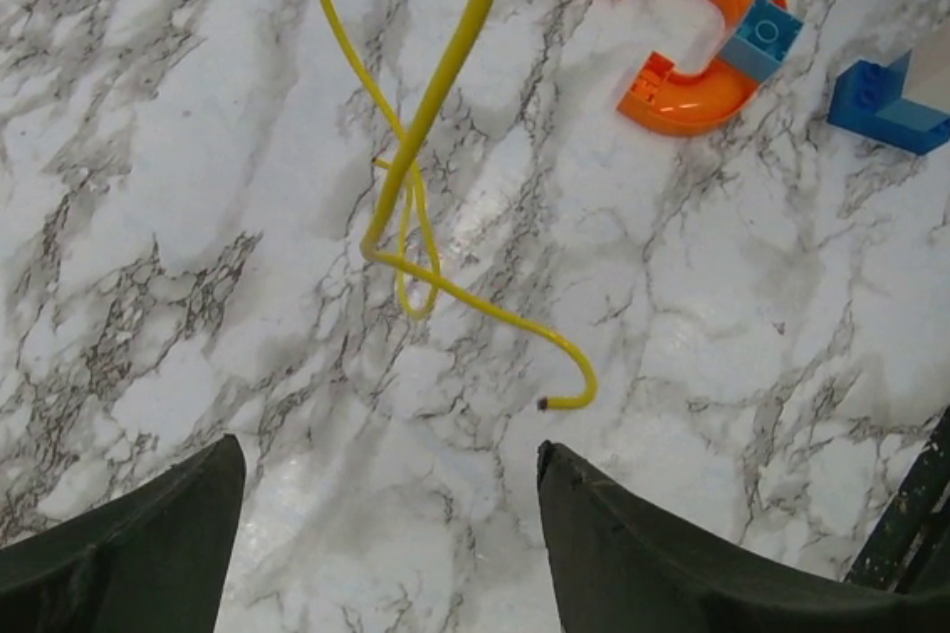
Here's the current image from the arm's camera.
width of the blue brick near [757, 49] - 3 cm.
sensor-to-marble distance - 36 cm.
